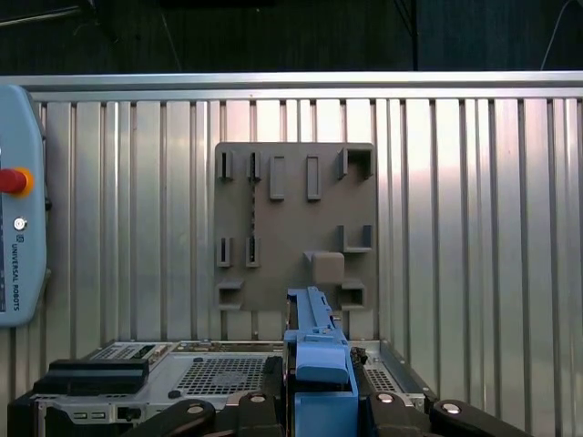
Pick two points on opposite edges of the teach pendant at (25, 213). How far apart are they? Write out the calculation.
Physical size ≈ 28.3 cm
Opposite edges: (25, 91), (25, 324)
Size in pixels = 324 - 91 = 233 px
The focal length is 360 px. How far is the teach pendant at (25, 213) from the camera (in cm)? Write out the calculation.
Depth = focal length × physical size / size in pixels = 360 × 28.3 / 233 = 43.7 cm
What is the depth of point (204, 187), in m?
0.469
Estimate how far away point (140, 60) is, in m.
1.311
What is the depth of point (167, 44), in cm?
131.3
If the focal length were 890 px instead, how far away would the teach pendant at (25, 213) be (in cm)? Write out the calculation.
Depth = focal length × physical size / size in pixels = 890 × 28.3 / 233 = 108.1 cm
